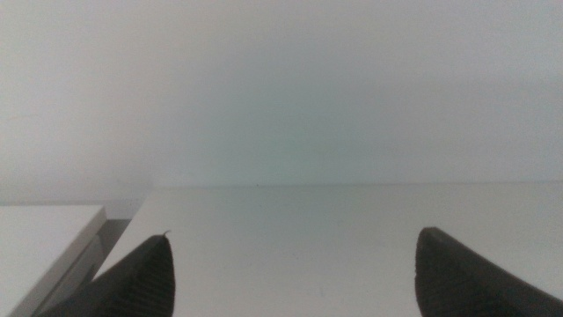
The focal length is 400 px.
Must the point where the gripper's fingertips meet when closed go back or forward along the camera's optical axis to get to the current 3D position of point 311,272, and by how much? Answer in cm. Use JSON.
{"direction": "forward", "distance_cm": 33.5}

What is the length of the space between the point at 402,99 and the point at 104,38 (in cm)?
45.0

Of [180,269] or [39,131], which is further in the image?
[39,131]

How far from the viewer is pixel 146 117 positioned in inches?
24.44

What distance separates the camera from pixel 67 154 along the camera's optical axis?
25.26 inches

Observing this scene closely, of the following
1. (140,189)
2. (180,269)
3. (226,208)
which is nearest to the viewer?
(180,269)

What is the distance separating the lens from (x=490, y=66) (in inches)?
23.62

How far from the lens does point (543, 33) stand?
1.911ft

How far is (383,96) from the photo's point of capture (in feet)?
2.013

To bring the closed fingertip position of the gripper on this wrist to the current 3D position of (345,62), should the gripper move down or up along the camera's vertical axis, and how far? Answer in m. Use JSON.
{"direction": "up", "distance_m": 0.174}

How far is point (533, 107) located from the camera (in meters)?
0.628

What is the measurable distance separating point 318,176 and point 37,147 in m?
0.451

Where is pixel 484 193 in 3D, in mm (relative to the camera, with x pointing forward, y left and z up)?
(631, -313, -52)

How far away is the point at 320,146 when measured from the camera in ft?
2.104

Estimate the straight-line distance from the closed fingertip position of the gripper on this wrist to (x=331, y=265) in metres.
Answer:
0.360

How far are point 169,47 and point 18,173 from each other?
1.093ft

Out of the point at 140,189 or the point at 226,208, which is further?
the point at 140,189

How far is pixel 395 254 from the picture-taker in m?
0.481

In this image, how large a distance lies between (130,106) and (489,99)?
21.83 inches

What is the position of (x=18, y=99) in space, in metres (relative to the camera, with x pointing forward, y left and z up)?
(0.605, 0.406, 0.093)

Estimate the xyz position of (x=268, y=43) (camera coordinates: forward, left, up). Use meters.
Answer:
(0.581, 0.025, 0.170)

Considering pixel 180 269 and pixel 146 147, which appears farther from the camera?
pixel 146 147

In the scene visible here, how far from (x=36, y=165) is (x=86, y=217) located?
0.147m

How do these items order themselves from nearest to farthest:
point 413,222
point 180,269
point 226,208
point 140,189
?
point 180,269 → point 413,222 → point 226,208 → point 140,189

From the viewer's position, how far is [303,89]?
1.987 ft

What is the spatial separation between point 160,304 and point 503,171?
686 mm

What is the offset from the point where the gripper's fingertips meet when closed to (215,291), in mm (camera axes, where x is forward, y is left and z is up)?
(307, 78, -111)
